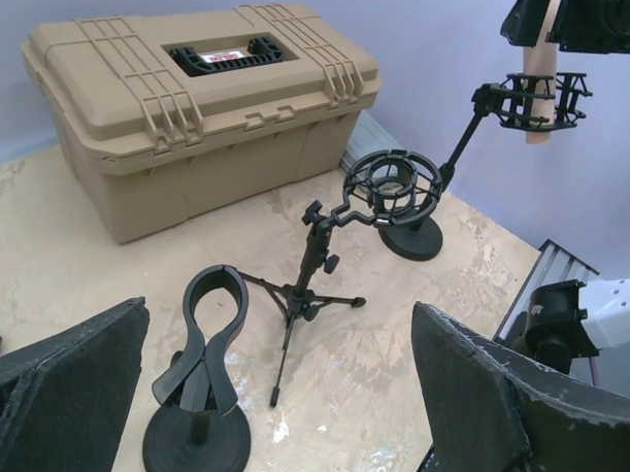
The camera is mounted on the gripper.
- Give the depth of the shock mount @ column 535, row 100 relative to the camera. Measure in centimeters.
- 47.6cm.
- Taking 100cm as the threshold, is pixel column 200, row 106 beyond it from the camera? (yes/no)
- No.
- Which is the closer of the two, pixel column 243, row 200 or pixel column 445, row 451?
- Pixel column 445, row 451.
